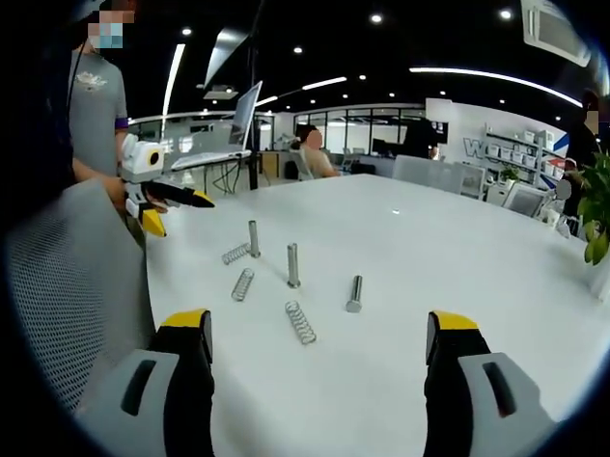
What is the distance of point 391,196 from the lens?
73.0 centimetres

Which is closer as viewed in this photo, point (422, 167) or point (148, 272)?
point (148, 272)

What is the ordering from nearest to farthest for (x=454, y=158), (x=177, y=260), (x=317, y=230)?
(x=177, y=260)
(x=317, y=230)
(x=454, y=158)

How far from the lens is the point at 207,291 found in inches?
9.23

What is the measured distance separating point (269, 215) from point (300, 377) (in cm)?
40.9

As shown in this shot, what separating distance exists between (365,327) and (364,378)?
0.062 m

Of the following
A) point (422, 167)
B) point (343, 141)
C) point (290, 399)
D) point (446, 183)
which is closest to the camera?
point (290, 399)

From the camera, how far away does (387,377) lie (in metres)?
0.129

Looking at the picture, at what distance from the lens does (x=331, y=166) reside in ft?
7.187

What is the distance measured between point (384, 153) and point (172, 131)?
20.097ft

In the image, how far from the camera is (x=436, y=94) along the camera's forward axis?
3.804 m

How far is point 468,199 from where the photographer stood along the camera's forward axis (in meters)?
0.796

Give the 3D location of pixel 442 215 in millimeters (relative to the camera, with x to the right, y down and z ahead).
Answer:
(423, -39, 528)

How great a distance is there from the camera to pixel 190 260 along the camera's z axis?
300mm

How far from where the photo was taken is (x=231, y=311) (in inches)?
8.14

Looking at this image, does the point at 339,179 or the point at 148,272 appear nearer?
the point at 148,272

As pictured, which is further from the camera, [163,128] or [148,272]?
[163,128]

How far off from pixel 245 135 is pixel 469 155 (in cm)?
575.8

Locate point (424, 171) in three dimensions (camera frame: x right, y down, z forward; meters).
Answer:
(0.698, -0.337, 1.022)

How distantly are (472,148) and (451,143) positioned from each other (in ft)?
2.100

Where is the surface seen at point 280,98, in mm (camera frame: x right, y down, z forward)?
(-790, -3963, 5330)

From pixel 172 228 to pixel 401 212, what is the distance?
610mm

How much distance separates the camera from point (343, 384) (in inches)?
5.08
